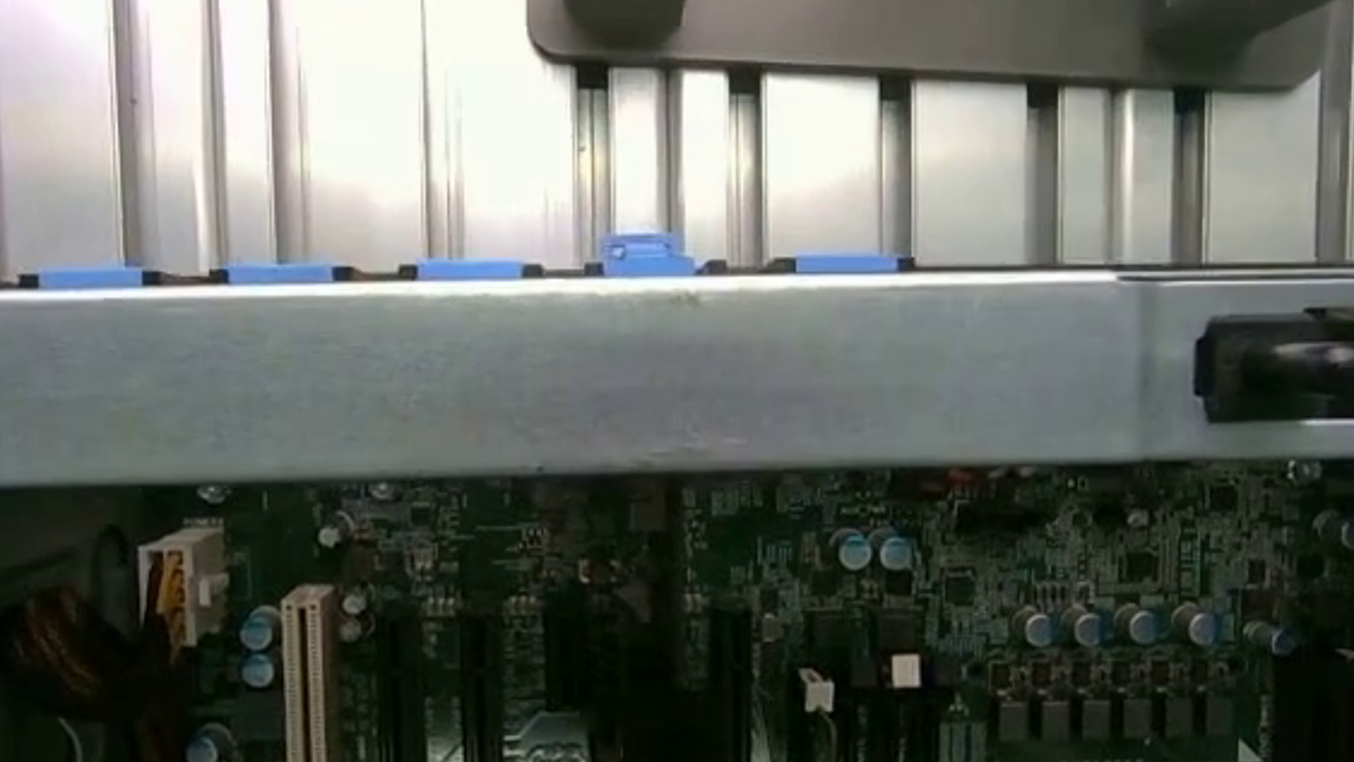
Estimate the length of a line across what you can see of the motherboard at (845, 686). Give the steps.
Real span ~ 27.1 cm
Opposite edges: (191, 686), (1268, 686)
Apparent span = 1268 - 191 = 1077 px
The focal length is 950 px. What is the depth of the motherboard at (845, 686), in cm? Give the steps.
Distance = focal length * real span / apparent span = 950 * 27.1 / 1077 = 23.9 cm
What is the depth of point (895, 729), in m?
0.232
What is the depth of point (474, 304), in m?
0.079
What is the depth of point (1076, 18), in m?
0.243
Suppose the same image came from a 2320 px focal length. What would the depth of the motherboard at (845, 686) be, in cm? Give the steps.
Distance = focal length * real span / apparent span = 2320 * 27.1 / 1077 = 58.4 cm
